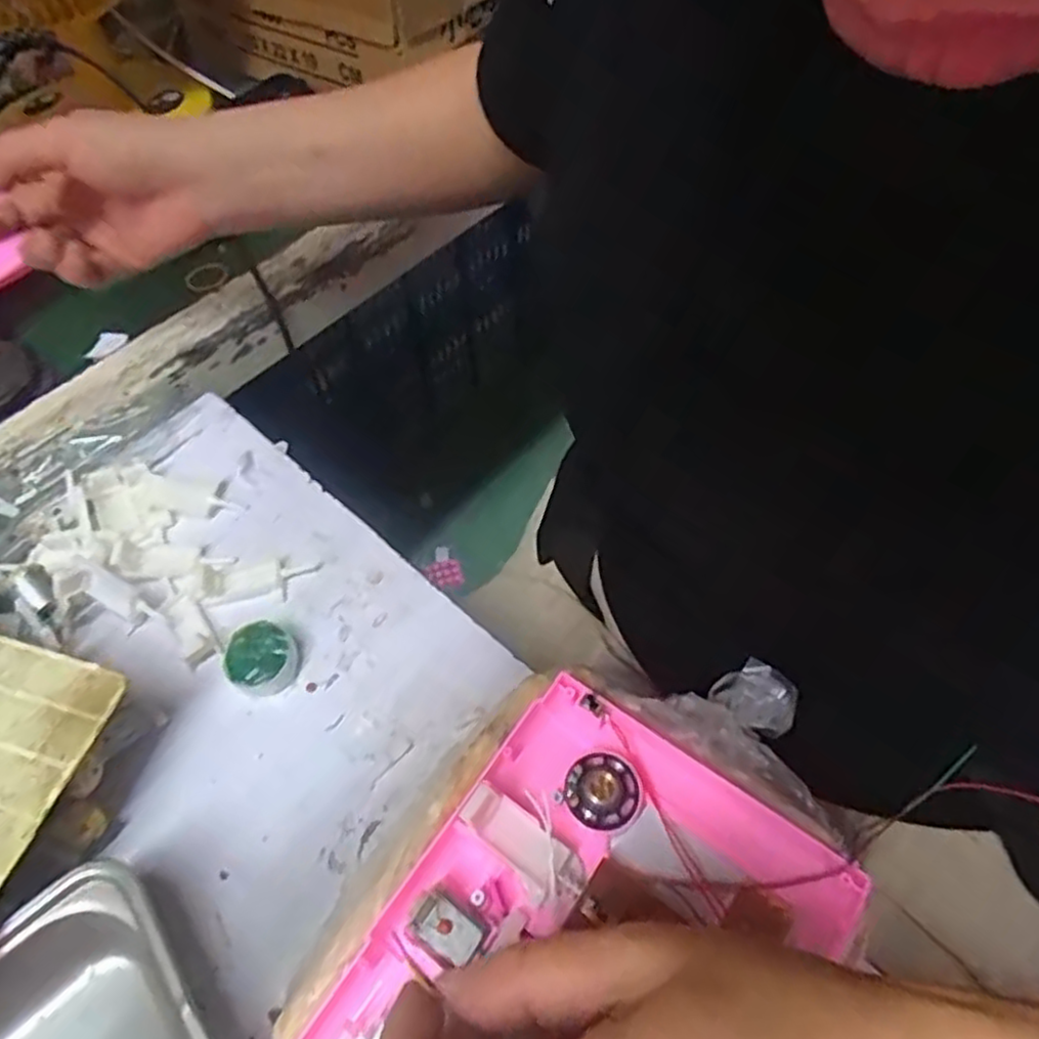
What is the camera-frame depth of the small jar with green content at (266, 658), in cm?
34.3
